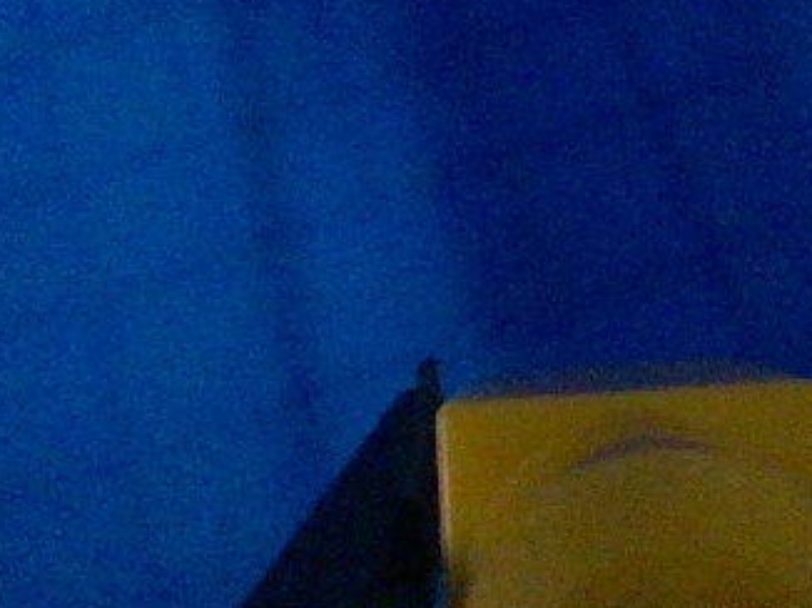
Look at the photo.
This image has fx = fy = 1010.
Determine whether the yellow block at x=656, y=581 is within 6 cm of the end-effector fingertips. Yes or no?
yes
